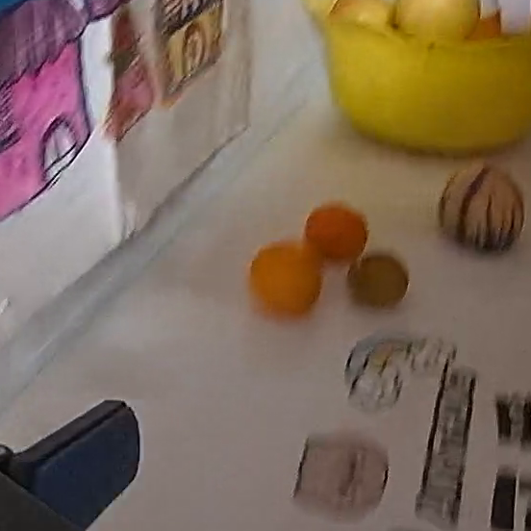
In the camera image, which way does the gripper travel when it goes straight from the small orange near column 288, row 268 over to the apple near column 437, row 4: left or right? right
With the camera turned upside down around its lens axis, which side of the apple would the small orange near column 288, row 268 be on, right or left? right
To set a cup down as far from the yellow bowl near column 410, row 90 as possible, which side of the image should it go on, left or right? left
